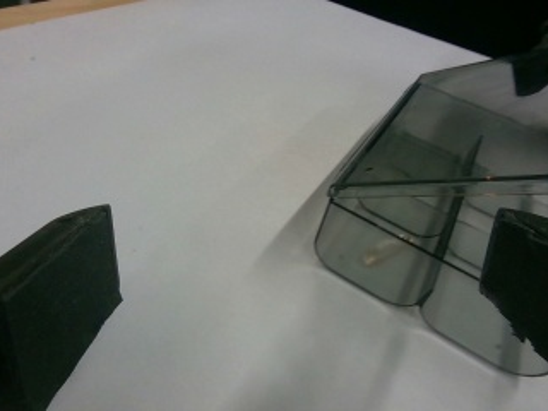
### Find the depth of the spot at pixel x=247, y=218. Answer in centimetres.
22.4 cm.

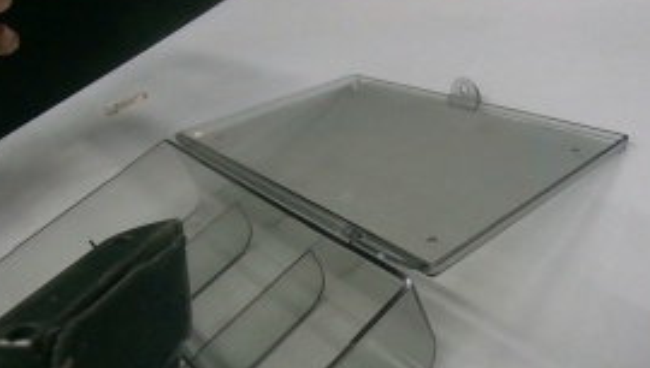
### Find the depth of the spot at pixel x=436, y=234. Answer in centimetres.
21.7 cm.

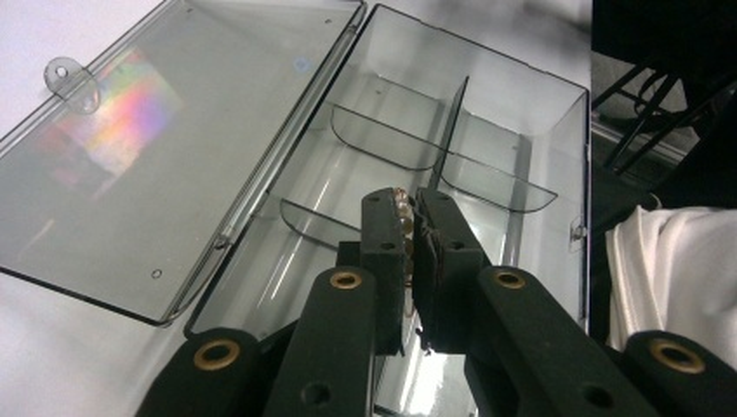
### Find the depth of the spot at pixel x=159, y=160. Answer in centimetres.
18.1 cm.

